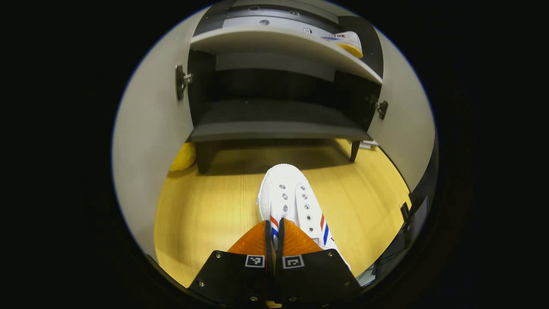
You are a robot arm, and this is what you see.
Measured from the camera, the point at (290,76) is 35 cm away.
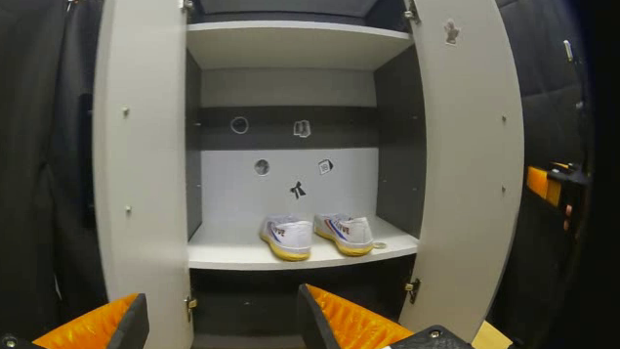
Measured from the camera, the point at (113,99) is 24 cm away.
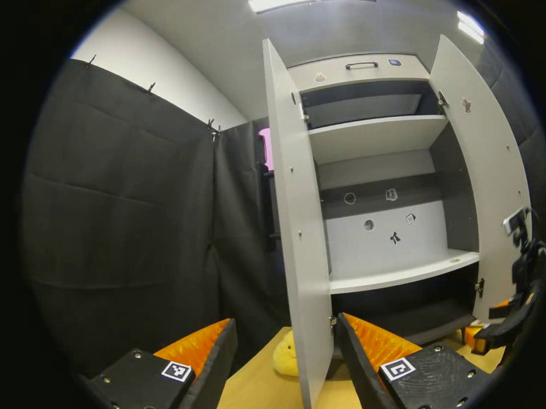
Measured from the camera, the point at (160,328) is 83 cm away.
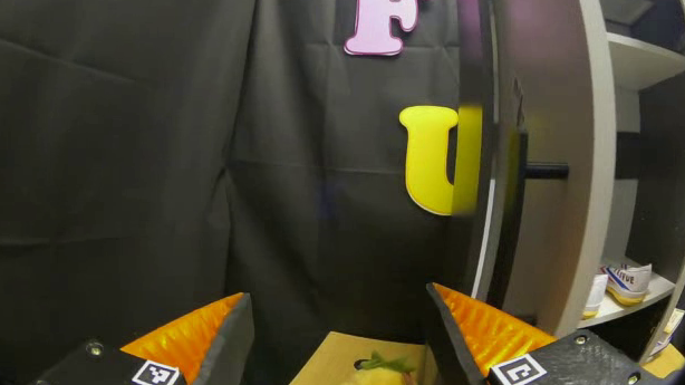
Measured from the camera, the point at (238,102) is 116 cm away.
